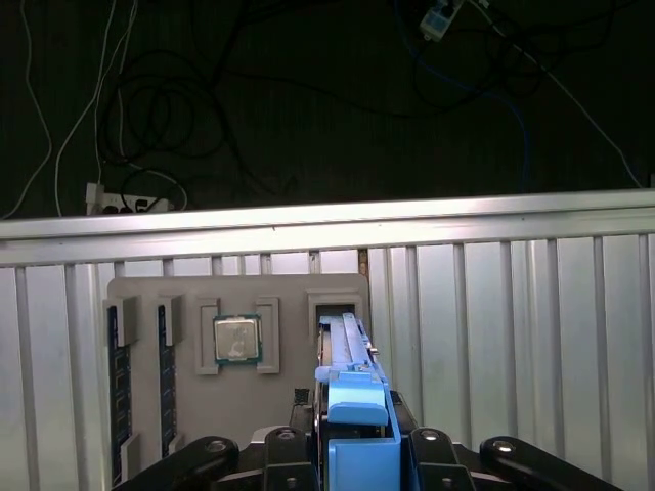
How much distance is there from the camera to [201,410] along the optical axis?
0.322 metres

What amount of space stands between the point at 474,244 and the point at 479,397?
129 mm

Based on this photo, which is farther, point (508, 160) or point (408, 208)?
point (508, 160)

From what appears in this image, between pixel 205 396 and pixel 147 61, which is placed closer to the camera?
pixel 205 396

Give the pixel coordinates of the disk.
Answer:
(347, 349)

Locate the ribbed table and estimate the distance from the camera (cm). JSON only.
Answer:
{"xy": [512, 339], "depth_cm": 34.0}

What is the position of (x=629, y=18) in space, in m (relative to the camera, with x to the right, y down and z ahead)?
(0.899, -0.691, 1.193)

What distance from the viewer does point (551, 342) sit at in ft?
1.120

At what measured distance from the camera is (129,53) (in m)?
1.154

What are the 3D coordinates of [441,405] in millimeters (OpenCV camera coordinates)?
(96, 130, 339)

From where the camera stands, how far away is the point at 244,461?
107mm

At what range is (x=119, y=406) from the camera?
30.5 cm

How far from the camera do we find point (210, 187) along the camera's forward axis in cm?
116.4

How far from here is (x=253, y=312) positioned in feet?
1.037

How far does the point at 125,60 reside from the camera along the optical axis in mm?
1154

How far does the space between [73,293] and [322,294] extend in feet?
0.673

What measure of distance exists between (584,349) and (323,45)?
1094 millimetres

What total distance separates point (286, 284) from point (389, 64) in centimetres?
104.7

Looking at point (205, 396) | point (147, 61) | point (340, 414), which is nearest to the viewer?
point (340, 414)
